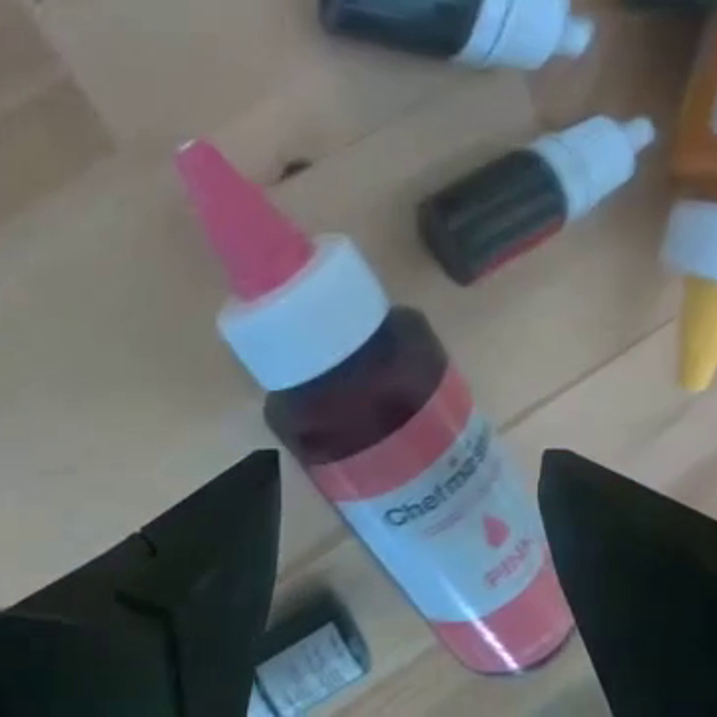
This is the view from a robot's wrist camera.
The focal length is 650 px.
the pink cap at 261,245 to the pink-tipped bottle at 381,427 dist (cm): 3.5
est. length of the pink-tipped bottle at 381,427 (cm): 11.9
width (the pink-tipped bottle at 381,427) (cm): 3.1
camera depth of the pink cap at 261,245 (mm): 102
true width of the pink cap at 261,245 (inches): 0.5
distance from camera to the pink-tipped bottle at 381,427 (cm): 10.8
